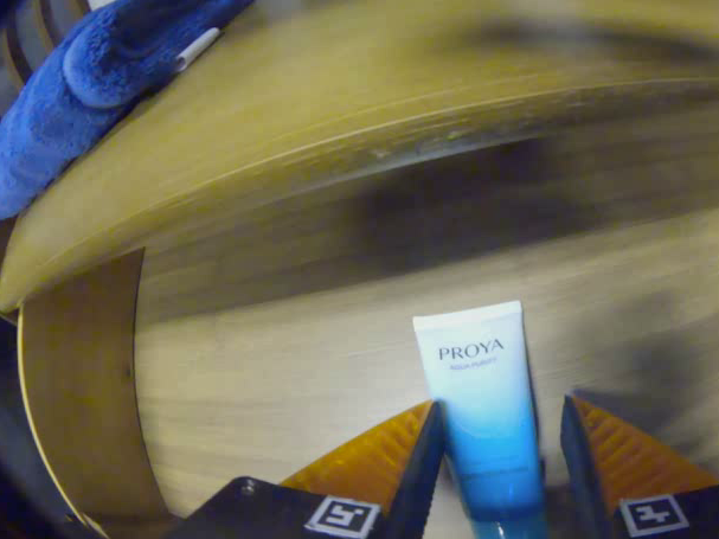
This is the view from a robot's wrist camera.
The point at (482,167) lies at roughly 20.4 centimeters from the camera.
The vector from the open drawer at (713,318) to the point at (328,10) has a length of 23.8 centimeters.
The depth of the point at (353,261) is 21.1 centimeters.
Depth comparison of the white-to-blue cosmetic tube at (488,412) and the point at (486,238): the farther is the point at (486,238).
